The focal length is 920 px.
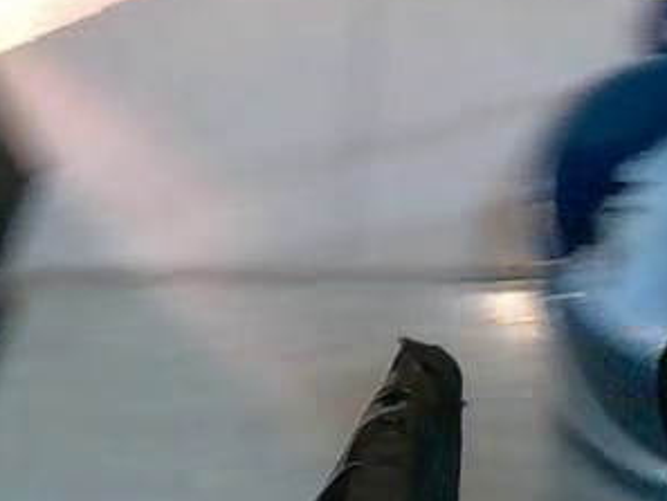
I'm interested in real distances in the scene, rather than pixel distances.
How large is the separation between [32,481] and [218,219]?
0.999ft

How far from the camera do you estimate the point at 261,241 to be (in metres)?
0.950

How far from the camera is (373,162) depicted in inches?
38.79

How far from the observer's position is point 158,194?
1006 millimetres

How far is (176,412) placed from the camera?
0.865m

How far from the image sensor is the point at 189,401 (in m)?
0.868

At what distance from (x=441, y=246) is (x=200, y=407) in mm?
275

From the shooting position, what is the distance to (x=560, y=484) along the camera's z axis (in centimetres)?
76.5

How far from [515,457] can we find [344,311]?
216 millimetres

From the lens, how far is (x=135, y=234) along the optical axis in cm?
98.2

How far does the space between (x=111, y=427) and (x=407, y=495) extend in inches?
32.91

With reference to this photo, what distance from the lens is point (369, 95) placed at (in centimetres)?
104.4

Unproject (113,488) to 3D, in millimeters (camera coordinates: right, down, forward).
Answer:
(-191, 212, 842)

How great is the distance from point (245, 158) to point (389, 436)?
0.948 m

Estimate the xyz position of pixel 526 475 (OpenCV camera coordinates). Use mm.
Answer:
(167, 195, 774)

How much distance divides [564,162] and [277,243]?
38.3cm

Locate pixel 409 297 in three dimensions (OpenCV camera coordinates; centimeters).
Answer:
(7.5, 4.7, 88.1)

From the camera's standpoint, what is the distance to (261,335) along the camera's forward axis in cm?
88.9
